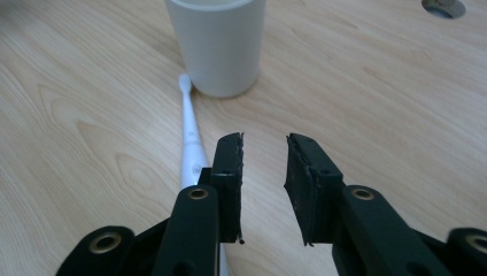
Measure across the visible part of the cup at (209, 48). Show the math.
True size ≈ 6.5 cm
Opposite edges: (180, 48), (260, 48)
Apparent size = 260 - 180 = 80 px
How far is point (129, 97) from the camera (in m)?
0.24
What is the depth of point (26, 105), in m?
0.24
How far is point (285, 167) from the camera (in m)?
0.21
